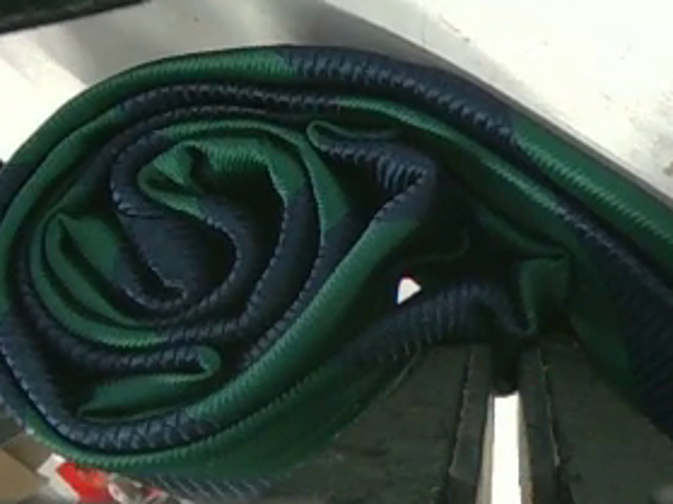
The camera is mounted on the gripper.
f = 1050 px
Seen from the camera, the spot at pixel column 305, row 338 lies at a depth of 125 millimeters.
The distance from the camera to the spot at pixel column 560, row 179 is 115 millimeters.
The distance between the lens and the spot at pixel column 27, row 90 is 279 millimeters.
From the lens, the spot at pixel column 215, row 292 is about 139 millimeters away.
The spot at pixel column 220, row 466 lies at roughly 131 millimeters from the camera.
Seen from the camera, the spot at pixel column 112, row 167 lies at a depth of 148 millimeters.
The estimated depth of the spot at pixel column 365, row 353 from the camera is 127 millimeters.
